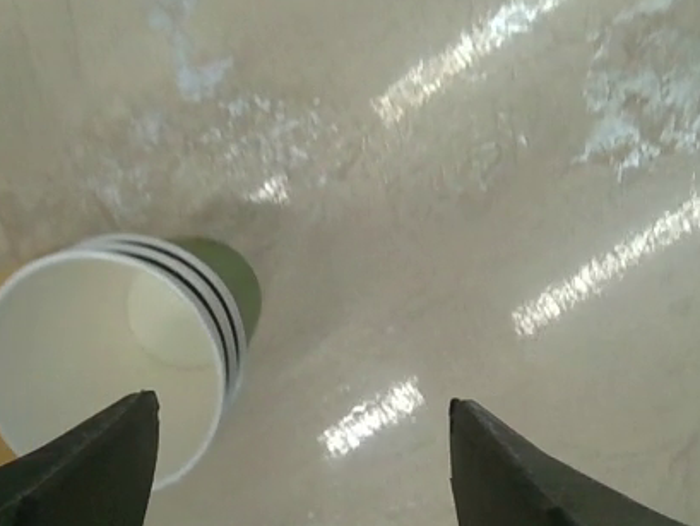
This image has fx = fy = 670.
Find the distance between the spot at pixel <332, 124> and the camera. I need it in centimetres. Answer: That's 35.0 centimetres.
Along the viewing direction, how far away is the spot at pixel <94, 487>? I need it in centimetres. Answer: Roughly 9.9 centimetres.
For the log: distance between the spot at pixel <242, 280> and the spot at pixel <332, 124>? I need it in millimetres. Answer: Roughly 94 millimetres in a straight line.
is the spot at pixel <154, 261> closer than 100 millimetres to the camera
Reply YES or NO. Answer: NO.
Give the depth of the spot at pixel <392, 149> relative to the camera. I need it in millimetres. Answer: Roughly 350 millimetres from the viewpoint.
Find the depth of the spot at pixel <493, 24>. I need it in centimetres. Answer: Estimated at 33.8 centimetres.
